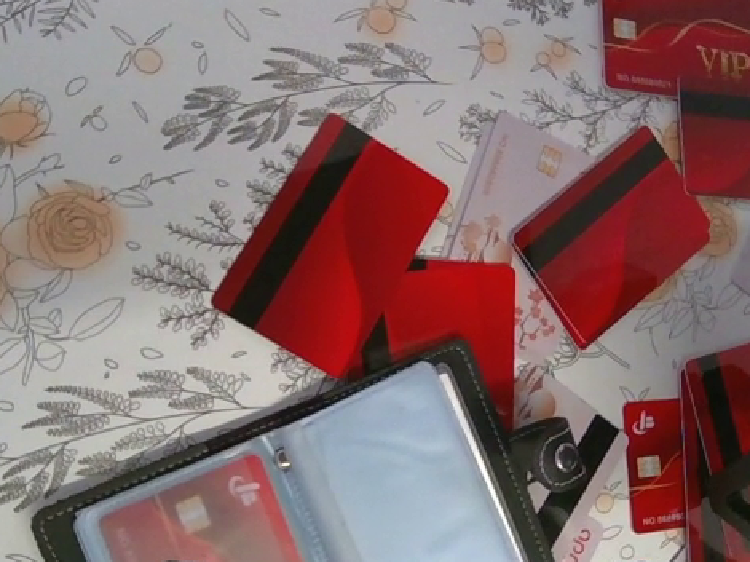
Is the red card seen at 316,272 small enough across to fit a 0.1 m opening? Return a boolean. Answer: True
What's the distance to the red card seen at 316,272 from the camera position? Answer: ~24.9 cm.
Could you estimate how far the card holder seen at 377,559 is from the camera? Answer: ~23.9 cm.
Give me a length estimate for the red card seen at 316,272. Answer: ~8.4 cm.
